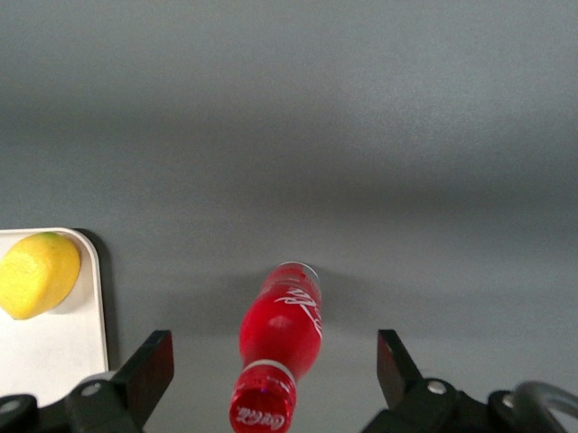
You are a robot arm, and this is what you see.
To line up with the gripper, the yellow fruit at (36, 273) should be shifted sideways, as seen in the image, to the right.
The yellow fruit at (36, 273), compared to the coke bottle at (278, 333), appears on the left side in the image.
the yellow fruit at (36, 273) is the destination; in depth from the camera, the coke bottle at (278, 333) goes farther
